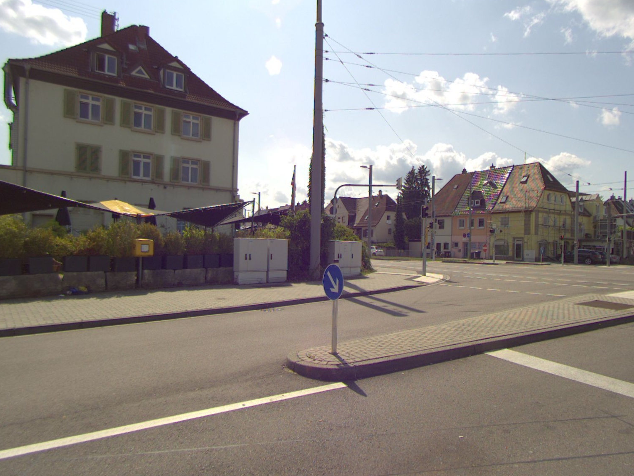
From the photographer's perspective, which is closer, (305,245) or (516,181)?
(305,245)

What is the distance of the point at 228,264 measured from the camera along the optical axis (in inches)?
554

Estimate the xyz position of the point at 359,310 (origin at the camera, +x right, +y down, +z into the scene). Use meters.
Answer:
(0.92, 1.51, 8.92)

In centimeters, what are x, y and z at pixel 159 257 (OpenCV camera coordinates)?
(-483, 57, 1268)

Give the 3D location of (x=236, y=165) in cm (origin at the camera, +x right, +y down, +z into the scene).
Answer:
(-591, -507, 3008)

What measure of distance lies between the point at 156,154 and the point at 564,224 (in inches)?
2077

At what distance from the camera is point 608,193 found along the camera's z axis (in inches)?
3024

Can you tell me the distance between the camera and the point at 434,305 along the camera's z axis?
31.1 ft

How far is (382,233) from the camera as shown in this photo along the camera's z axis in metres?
76.9

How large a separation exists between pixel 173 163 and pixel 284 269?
15716mm

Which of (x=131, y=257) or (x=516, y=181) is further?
(x=516, y=181)

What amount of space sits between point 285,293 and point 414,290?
429 cm

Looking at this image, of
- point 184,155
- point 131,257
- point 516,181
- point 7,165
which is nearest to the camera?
point 131,257

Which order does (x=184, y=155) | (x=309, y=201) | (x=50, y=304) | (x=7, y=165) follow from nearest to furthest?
(x=50, y=304), (x=309, y=201), (x=7, y=165), (x=184, y=155)

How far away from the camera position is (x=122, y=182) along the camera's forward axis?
25.8 metres

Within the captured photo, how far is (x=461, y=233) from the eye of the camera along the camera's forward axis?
53.4 m

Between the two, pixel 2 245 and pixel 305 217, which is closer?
pixel 2 245

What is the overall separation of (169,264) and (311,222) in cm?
549

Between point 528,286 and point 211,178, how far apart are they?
21791 mm

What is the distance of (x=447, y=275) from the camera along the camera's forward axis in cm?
1791

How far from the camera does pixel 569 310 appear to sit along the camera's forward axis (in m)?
7.87

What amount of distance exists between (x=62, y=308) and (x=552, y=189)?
58.8 m

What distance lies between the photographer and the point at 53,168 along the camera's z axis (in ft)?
78.0
